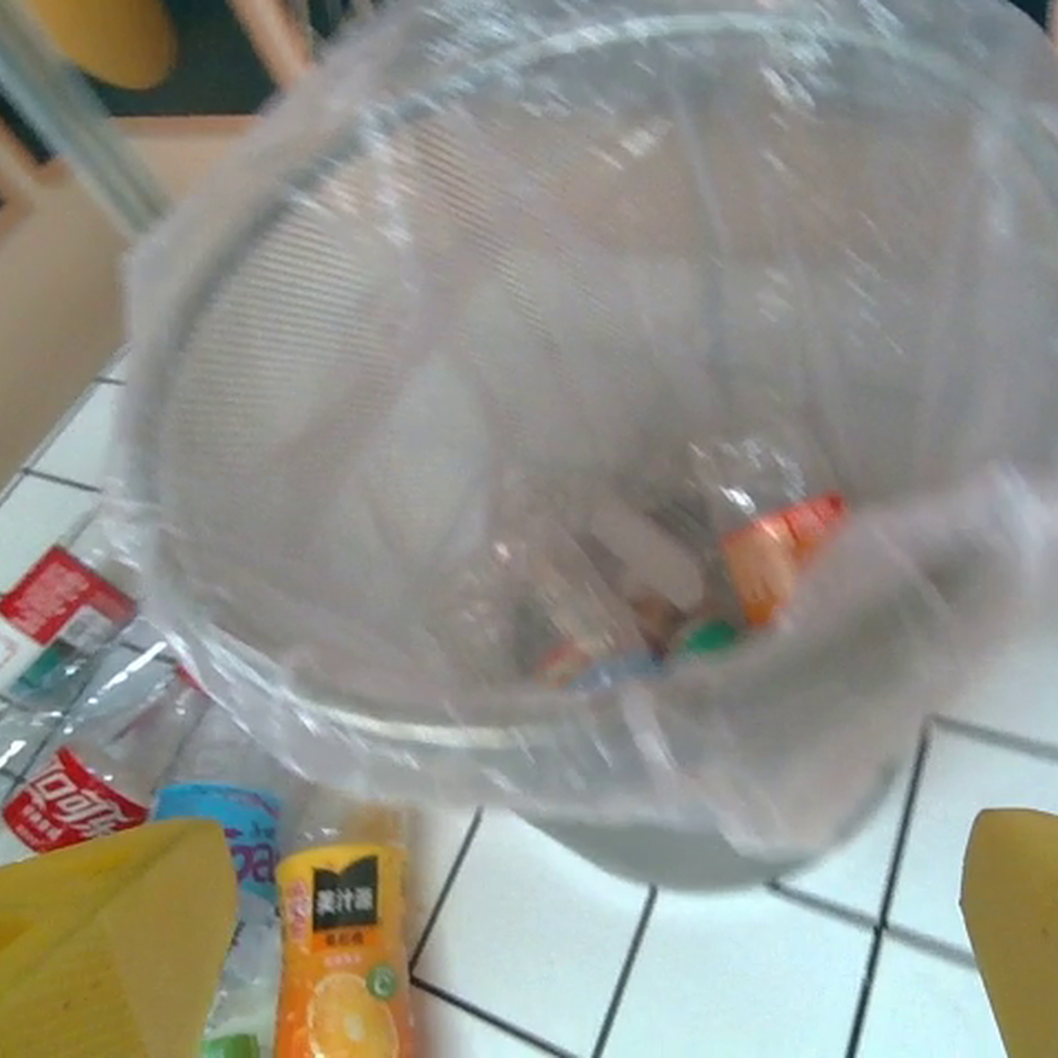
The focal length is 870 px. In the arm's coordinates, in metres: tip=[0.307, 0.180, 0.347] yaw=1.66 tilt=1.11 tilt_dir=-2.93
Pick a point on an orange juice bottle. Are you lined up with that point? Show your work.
Orange juice bottle: pixel (344, 992)
Spot straight below the gripper: below the picture
Error right in the picture ~ -0.177 m
Error up in the picture ~ 0.034 m
Picture right, in the arm's axes = (cos(yaw), sin(yaw)) = (cos(1.66), sin(1.66)) = (-0.089, 0.996)
Picture up, in the arm's axes = (-sin(yaw), cos(yaw)) = (-0.996, -0.089)
Move = error right * picture right + error up * picture up = -0.177 * (-0.089, 0.996) + 0.034 * (-0.996, -0.089) = (-0.018, -0.179) m
Goal = tip + move = (0.307, 0.180) + (-0.018, -0.179) = (0.289, 0.001) m
Distance to move = sqrt((-0.018)**2 + (-0.179)**2) = 0.180 m
Lined up (within 0.02 m)? 0.180 >= 0.02, so no
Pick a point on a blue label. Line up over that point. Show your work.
Blue label: pixel (247, 814)
Spot straight below the gripper: below the picture
Error right in the picture ~ -0.238 m
Error up in the picture ~ 0.114 m
Picture right, in the arm's axes = (cos(yaw), sin(yaw)) = (cos(1.66), sin(1.66)) = (-0.089, 0.996)
Picture up, in the arm's axes = (-sin(yaw), cos(yaw)) = (-0.996, -0.089)
Move = error right * picture right + error up * picture up = -0.238 * (-0.089, 0.996) + 0.114 * (-0.996, -0.089) = (-0.092, -0.247) m
Goal = tip + move = (0.307, 0.180) + (-0.092, -0.247) = (0.215, -0.067) m
Distance to move = sqrt((-0.092)**2 + (-0.247)**2) = 0.264 m
Lined up to begin with (within 0.02 m)? 0.264 >= 0.02, so no
